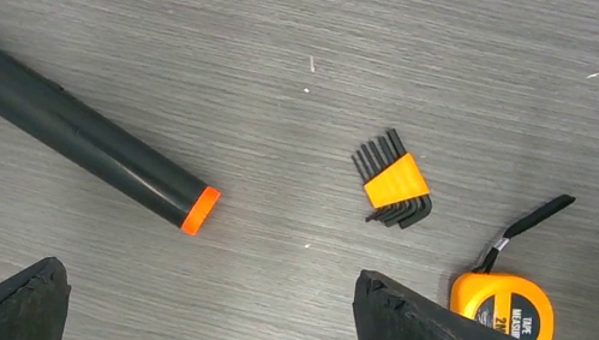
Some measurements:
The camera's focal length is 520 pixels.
Check: point [361, 107] nearer than 200 mm to camera?
A) No
B) Yes
Answer: A) No
Point [33, 248] is how far from the camera?
A) 466 mm
B) 328 mm
Answer: B) 328 mm
Is point [418, 85] more than 280 mm from where the picture was taken?
A) Yes
B) No
Answer: A) Yes
Measure the straight-line distance from point [418, 85] to point [109, 286].
A) 244 mm
B) 415 mm
Answer: A) 244 mm
What's the range from the camera to point [109, 286]?
A) 185 mm
B) 331 mm
Answer: B) 331 mm
At what distance from the camera does point [168, 9] appear?
A) 163 mm
B) 348 mm
Answer: B) 348 mm
What is the depth value of point [517, 123]?
A) 576 mm
B) 362 mm
Answer: B) 362 mm
